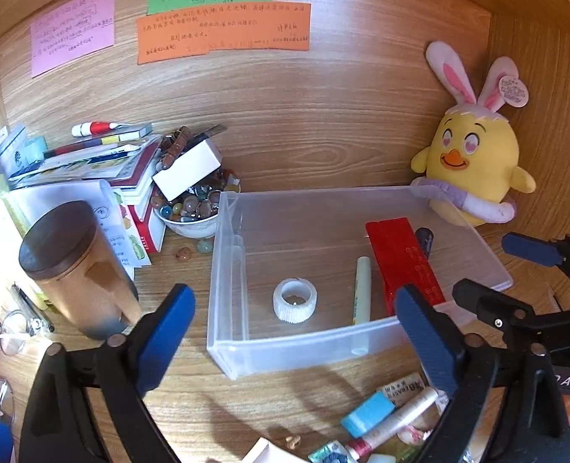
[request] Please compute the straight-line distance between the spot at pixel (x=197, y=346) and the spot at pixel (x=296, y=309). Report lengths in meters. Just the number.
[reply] 0.100
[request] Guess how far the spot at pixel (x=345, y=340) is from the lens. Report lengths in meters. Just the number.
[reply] 0.159
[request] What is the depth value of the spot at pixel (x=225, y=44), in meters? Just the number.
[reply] 0.236
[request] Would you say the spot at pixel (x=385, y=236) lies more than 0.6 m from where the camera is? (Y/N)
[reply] N
